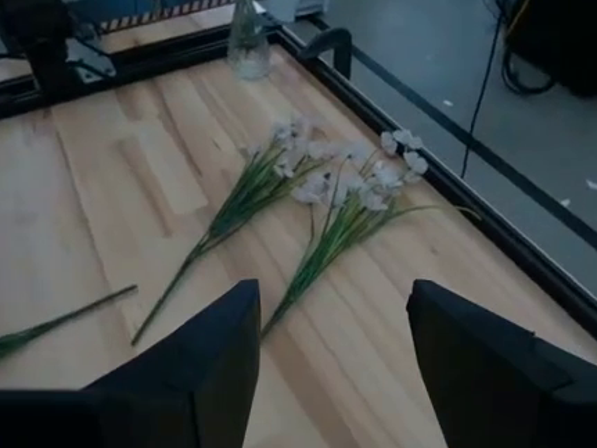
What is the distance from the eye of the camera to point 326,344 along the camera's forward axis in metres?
0.421

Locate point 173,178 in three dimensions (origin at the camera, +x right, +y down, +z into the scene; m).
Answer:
(-0.157, -0.058, 0.568)

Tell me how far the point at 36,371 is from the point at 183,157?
0.995 ft

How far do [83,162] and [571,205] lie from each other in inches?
66.68

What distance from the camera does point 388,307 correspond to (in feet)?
1.464

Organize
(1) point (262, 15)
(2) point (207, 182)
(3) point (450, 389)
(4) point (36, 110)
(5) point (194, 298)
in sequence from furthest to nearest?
(1) point (262, 15) > (4) point (36, 110) > (2) point (207, 182) > (5) point (194, 298) > (3) point (450, 389)

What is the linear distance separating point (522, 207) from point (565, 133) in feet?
1.789

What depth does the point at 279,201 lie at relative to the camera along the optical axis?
54.0 cm

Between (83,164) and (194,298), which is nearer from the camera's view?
(194,298)

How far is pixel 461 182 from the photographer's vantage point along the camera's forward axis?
544mm

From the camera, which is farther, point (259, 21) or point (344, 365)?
point (259, 21)

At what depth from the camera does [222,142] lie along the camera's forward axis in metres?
0.615

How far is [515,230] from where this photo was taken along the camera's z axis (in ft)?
1.615

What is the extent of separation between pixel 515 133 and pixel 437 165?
1.631m

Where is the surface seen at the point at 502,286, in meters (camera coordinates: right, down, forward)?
(0.209, 0.064, 0.462)

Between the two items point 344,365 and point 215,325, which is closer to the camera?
point 215,325

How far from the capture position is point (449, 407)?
8.5 centimetres

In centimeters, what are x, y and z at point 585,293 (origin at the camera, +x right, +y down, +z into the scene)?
(28.4, 6.9, 44.4)

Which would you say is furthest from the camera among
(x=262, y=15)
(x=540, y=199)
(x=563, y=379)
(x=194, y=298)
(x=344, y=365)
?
(x=540, y=199)

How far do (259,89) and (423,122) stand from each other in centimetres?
147.9

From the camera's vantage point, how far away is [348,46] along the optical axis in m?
0.753

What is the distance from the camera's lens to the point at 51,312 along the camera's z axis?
442 millimetres

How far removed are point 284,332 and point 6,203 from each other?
38.1cm
